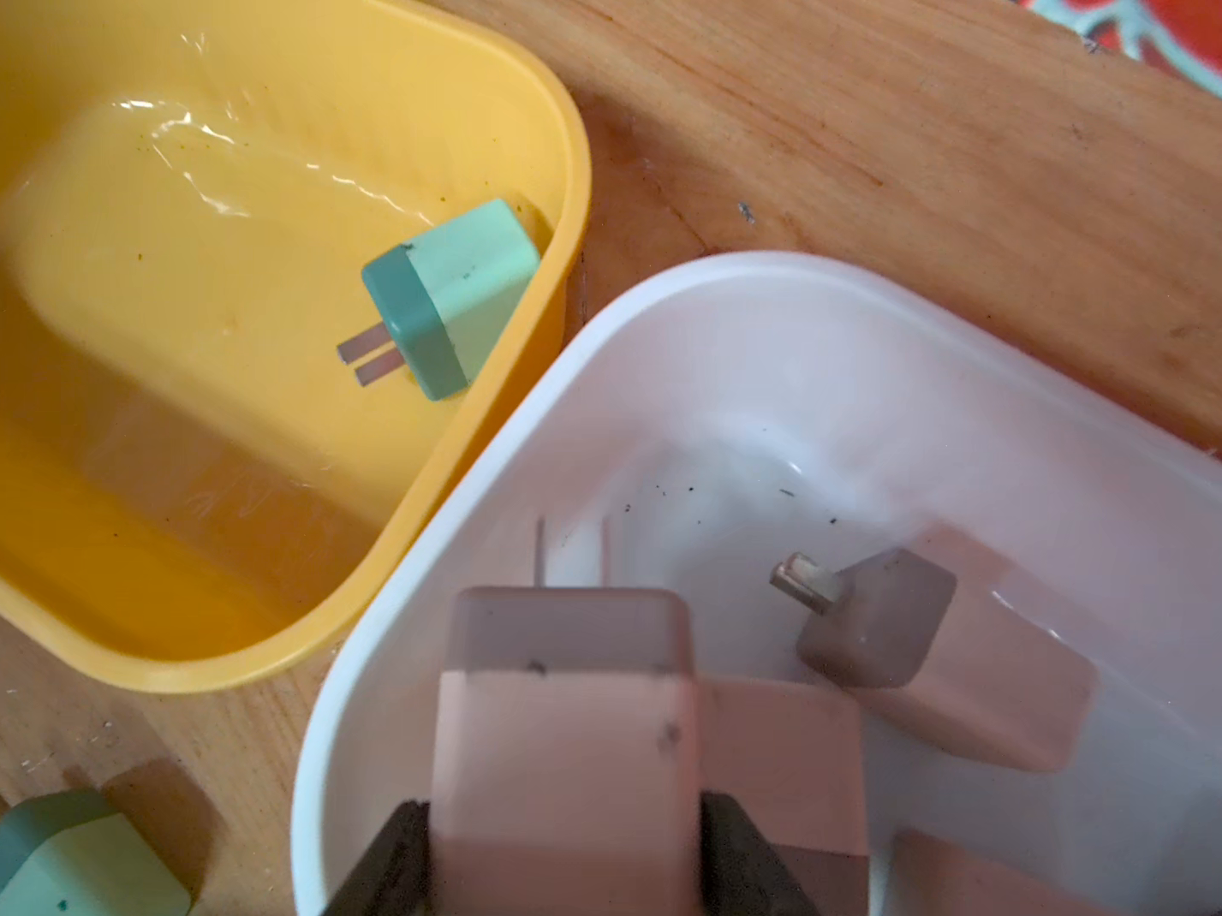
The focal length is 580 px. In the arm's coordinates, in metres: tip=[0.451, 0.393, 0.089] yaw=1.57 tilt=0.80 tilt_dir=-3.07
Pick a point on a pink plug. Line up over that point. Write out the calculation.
Pink plug: at (564, 757)
Going straight down, the gripper lands at: (566, 829)
Error right in the image: about 0.001 m
Error up in the image: about 0.012 m
Image right, in the arm's axes = (cos(yaw), sin(yaw)) = (cos(1.57), sin(1.57)) = (0.001, 1.000)
Image up, in the arm's axes = (-sin(yaw), cos(yaw)) = (-1.000, 0.001)
Move = error right * image right + error up * image up = 0.001 * (0.001, 1.000) + 0.012 * (-1.000, 0.001) = (-0.012, 0.001) m
Goal = tip + move = (0.451, 0.393) + (-0.012, 0.001) = (0.439, 0.394) m
Distance to move = sqrt((-0.012)^2 + 0.001^2) = 0.012 m
Lined up before moving (within 0.02 m)? 0.012 < 0.02, so yes
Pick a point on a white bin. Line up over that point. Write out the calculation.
White bin: at (650, 400)
Going straight down, the gripper lands at: (566, 829)
Error right in the image: about 0.020 m
Error up in the image: about 0.092 m
Image right, in the arm's axes = (cos(yaw), sin(yaw)) = (cos(1.57), sin(1.57)) = (0.001, 1.000)
Image up, in the arm's axes = (-sin(yaw), cos(yaw)) = (-1.000, 0.001)
Move = error right * image right + error up * image up = 0.020 * (0.001, 1.000) + 0.092 * (-1.000, 0.001) = (-0.092, 0.020) m
Goal = tip + move = (0.451, 0.393) + (-0.092, 0.020) = (0.359, 0.413) m
Distance to move = sqrt((-0.092)^2 + 0.020^2) = 0.094 m
Lined up before moving (within 0.02 m)? 0.094 >= 0.02, so no
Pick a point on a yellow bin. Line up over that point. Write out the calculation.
Yellow bin: at (116, 355)
Going straight down, the gripper lands at: (566, 829)
Error right in the image: about -0.168 m
Error up in the image: about 0.130 m
Image right, in the arm's axes = (cos(yaw), sin(yaw)) = (cos(1.57), sin(1.57)) = (0.001, 1.000)
Image up, in the arm's axes = (-sin(yaw), cos(yaw)) = (-1.000, 0.001)
Move = error right * image right + error up * image up = -0.168 * (0.001, 1.000) + 0.130 * (-1.000, 0.001) = (-0.130, -0.168) m
Goal = tip + move = (0.451, 0.393) + (-0.130, -0.168) = (0.321, 0.225) m
Distance to move = sqrt((-0.130)^2 + (-0.168)^2) = 0.212 m
Lined up before moving (within 0.02 m)? 0.212 >= 0.02, so no
